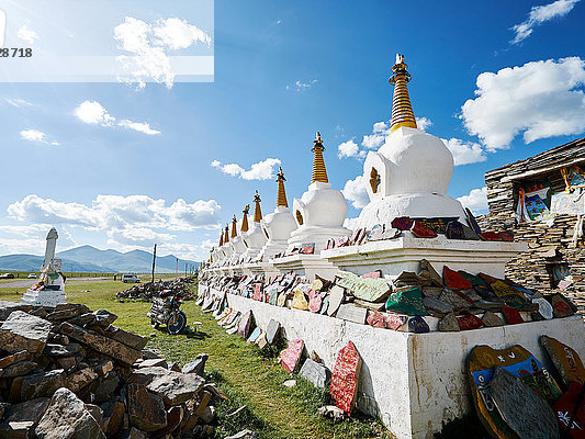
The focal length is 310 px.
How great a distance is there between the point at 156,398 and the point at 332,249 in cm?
335

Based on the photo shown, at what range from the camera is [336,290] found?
5.04m

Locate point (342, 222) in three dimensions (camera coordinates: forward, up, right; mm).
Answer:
(9053, -86, 1440)

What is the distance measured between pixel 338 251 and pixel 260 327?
3.79m

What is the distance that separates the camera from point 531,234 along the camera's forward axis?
32.4 ft

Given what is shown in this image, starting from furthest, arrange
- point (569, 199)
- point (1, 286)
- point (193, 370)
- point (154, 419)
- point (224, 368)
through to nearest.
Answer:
point (1, 286) → point (569, 199) → point (224, 368) → point (193, 370) → point (154, 419)

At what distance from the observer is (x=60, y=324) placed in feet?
11.3

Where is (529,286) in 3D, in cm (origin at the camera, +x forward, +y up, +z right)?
(989, -208, 725)

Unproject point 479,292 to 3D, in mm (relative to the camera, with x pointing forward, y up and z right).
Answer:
(4275, -977, 2482)

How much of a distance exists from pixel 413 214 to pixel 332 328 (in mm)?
2164

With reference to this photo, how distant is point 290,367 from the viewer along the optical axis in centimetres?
546

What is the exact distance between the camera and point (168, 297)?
9910 mm

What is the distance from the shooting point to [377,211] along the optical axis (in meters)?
5.38

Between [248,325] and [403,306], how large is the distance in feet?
18.7

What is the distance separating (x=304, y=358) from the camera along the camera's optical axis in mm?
5545

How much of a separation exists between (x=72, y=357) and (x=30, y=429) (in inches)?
37.2

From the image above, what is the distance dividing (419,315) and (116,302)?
19.1 metres

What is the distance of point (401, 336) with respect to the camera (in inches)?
136

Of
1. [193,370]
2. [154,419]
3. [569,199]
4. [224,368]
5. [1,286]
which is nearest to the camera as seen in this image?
[154,419]

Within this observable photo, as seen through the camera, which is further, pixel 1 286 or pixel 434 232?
pixel 1 286

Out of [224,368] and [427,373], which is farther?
[224,368]

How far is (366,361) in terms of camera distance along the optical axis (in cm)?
400
